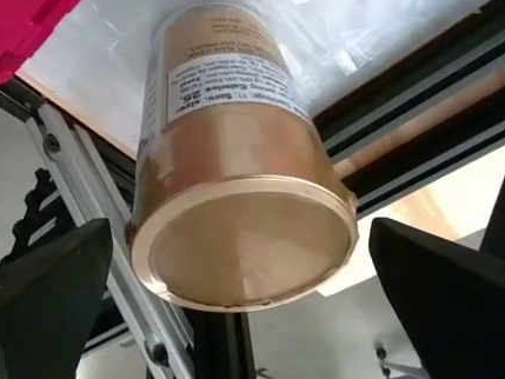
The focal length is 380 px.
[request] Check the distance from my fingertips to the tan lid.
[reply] about 0.007m
